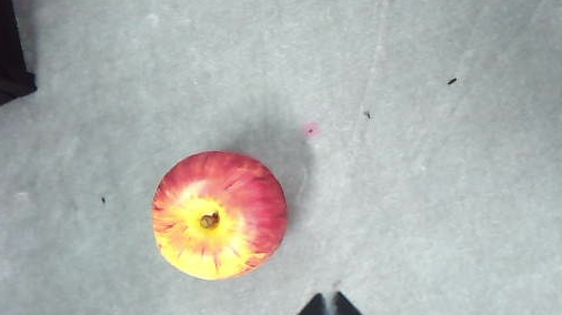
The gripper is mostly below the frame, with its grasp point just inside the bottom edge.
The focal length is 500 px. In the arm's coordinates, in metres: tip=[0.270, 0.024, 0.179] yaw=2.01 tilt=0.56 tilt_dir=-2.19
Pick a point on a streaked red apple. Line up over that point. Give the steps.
Streaked red apple: pixel (219, 215)
Going straight down, the gripper lands at: (413, 284)
Gap right in the image ≈ -0.097 m
Gap up in the image ≈ 0.037 m
Image right, in the arm's axes = (cos(yaw), sin(yaw)) = (cos(2.01), sin(2.01)) = (-0.425, 0.905)
Image up, in the arm's axes = (-sin(yaw), cos(yaw)) = (-0.905, -0.425)
Move = gap right * image right + gap up * image up = -0.097 * (-0.425, 0.905) + 0.037 * (-0.905, -0.425) = (0.008, -0.104) m
Goal = tip + move = (0.270, 0.024) + (0.008, -0.104) = (0.278, -0.080) m
Distance to move = sqrt(0.008^2 + (-0.104)^2) = 0.104 m
Lined up before moving (within 0.02 m)? 0.104 >= 0.02, so no
